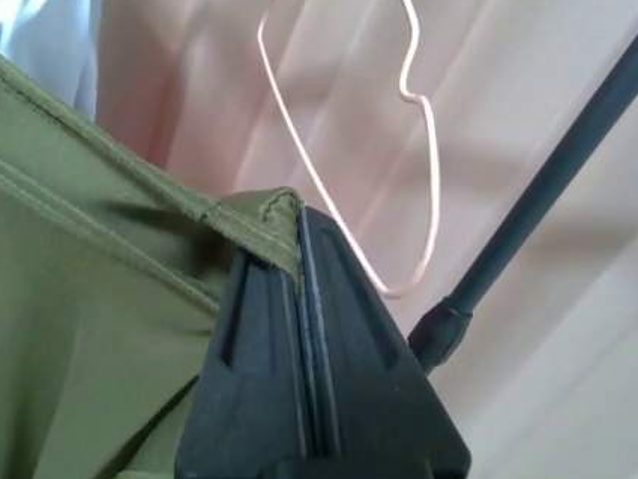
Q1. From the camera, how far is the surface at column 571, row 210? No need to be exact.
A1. 58 centimeters

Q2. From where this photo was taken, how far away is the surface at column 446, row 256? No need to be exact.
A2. 63 centimeters

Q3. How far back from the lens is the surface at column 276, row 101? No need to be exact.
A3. 60 centimeters

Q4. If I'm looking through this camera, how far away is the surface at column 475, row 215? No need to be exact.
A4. 61 centimeters

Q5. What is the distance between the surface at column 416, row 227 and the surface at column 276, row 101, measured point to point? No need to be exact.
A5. 23 centimeters

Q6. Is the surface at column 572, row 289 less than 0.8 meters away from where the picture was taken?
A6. Yep

